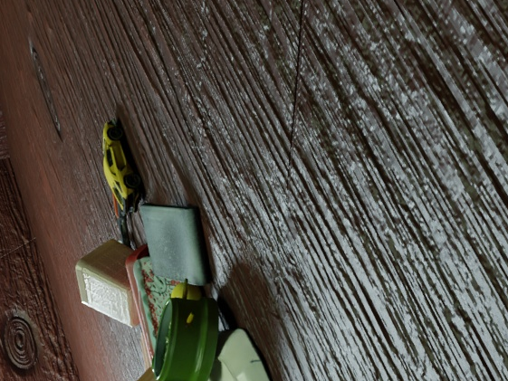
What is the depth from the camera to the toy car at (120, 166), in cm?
127.5
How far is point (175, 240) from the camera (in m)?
1.029
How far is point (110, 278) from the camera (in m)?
1.244
